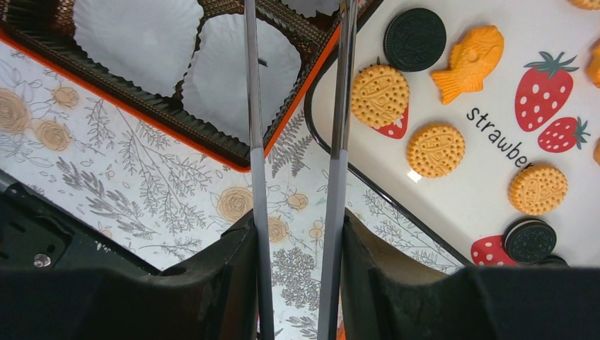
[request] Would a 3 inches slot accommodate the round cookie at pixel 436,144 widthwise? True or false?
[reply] true
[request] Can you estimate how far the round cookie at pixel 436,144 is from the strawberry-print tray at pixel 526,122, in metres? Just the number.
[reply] 0.084
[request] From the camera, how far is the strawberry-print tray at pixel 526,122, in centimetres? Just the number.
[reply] 26.4
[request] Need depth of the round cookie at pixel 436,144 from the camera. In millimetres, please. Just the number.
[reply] 259
